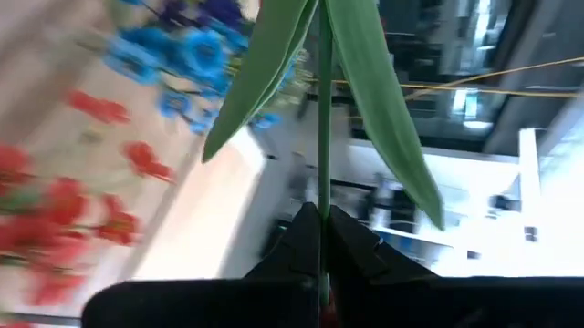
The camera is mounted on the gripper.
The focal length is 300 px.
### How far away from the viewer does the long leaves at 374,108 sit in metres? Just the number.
0.08

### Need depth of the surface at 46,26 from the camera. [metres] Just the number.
0.37

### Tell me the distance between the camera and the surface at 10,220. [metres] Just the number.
0.36

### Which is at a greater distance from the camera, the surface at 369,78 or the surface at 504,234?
surface at 504,234

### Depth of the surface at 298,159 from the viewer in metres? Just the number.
3.65

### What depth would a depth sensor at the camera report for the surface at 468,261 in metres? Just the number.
4.13

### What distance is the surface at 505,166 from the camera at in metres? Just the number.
4.35

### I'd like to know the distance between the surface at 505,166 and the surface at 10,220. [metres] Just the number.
5.27

